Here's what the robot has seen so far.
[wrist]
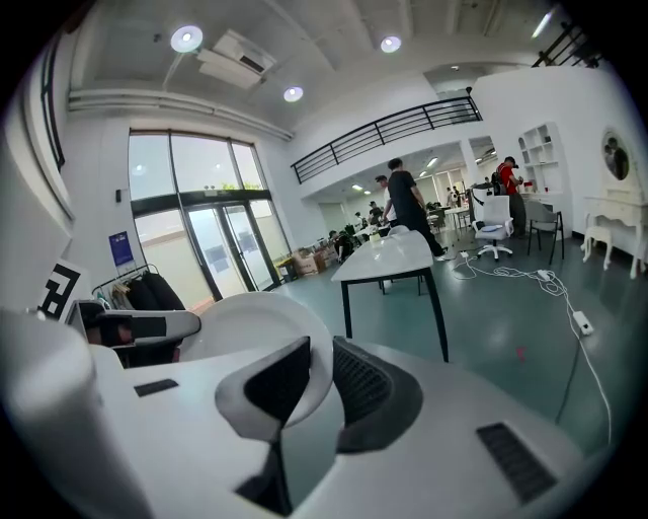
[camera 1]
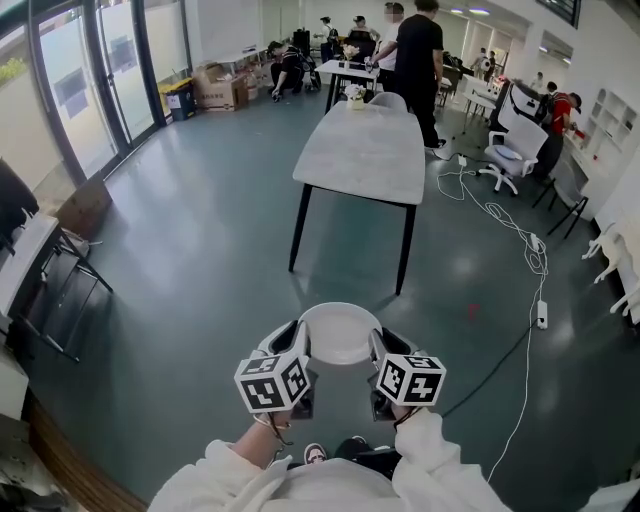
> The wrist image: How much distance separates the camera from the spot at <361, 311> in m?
1.70 m.
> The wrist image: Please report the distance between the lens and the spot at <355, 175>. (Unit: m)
4.23 m.
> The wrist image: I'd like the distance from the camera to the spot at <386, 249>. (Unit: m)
1.20 m.
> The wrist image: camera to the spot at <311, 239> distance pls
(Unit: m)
5.04 m.
